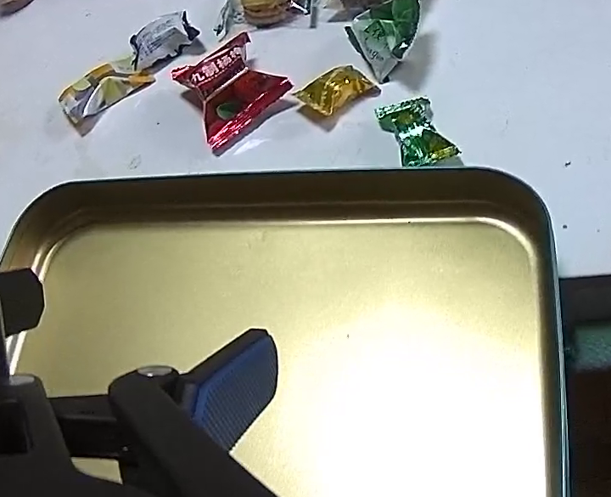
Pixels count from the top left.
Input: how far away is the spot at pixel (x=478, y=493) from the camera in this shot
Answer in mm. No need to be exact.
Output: 242 millimeters
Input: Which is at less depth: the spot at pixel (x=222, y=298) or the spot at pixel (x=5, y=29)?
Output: The spot at pixel (x=222, y=298)
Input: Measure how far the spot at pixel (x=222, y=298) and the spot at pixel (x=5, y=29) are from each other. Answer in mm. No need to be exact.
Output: 478 millimeters
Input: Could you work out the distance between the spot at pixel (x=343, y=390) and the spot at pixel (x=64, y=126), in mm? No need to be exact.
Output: 319 millimeters
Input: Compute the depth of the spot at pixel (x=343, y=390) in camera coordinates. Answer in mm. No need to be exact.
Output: 285 millimeters
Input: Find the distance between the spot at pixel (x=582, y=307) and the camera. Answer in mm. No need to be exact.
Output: 304 millimeters
